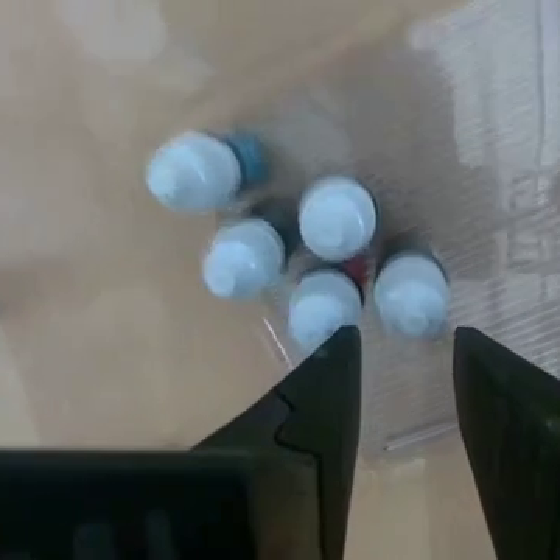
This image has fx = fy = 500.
the small white-capped bottle at (411, 293) span across (inches): 0.7
object width the white cap at (338, 217) (inches): 0.7
